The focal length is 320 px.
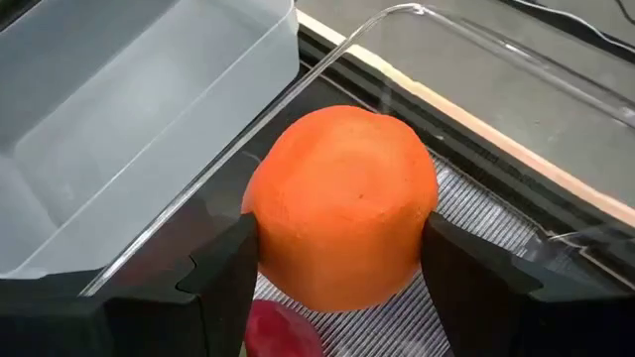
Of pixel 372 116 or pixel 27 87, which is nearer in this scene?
pixel 372 116

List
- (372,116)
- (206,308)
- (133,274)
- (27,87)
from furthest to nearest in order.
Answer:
(27,87) > (133,274) > (372,116) > (206,308)

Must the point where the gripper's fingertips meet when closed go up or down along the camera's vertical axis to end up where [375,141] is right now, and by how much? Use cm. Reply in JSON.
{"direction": "up", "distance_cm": 3.0}

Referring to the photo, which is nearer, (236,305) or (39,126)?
(236,305)

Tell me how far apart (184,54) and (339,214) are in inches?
10.89

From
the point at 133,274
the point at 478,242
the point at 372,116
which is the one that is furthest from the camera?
the point at 133,274

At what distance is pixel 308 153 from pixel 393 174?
0.089 ft

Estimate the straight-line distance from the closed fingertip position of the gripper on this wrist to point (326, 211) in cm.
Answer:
1.9

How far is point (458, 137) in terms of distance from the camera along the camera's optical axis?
0.22 meters

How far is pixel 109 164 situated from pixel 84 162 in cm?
2.5

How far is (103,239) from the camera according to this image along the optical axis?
0.22m

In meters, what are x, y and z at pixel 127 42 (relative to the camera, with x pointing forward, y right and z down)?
(0.315, -0.186, -0.134)

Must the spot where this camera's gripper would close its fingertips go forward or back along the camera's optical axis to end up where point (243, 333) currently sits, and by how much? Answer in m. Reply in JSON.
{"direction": "back", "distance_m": 0.023}

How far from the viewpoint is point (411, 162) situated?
10.2 centimetres

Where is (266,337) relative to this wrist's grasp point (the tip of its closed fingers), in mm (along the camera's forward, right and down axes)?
(42, -34, 57)

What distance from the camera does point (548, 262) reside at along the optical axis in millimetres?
198

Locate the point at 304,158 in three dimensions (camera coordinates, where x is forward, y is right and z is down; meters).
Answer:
(0.102, -0.004, -0.006)

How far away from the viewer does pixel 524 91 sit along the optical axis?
23.7 centimetres

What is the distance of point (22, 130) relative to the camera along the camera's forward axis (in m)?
0.29

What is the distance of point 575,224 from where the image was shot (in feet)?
0.63

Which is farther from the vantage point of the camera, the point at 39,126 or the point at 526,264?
the point at 39,126

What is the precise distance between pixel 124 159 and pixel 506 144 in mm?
295

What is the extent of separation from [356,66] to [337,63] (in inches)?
0.61

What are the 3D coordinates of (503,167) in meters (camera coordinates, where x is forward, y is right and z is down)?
(0.209, 0.123, -0.007)

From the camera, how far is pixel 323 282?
0.10 meters

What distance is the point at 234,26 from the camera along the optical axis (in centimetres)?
29.8

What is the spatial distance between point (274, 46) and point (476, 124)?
15.0cm
